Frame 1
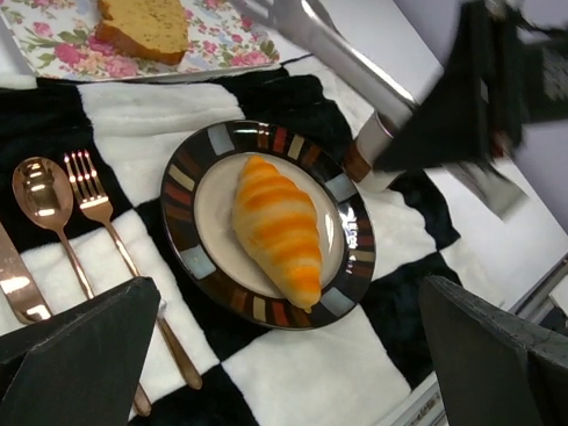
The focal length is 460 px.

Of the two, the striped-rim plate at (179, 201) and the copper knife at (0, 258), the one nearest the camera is the copper knife.
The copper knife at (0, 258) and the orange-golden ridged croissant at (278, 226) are 8.0 inches apart.
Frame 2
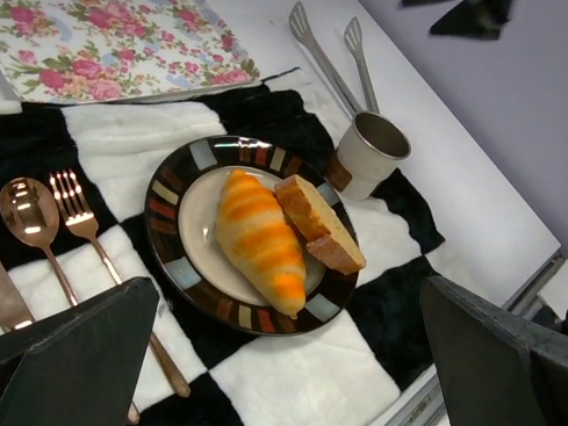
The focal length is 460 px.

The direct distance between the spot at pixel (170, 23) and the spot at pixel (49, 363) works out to 23.0 inches.
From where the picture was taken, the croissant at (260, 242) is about 15.7 inches away.
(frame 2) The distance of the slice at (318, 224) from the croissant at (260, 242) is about 2.1 inches.
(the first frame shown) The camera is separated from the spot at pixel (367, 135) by 19.6 inches.
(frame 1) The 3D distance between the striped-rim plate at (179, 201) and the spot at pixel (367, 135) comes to 8.7 inches.
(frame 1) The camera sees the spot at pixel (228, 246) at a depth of 15.9 inches.
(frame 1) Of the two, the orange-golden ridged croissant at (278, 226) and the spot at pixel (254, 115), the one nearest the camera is the orange-golden ridged croissant at (278, 226).
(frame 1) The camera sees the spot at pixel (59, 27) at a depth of 18.1 inches.
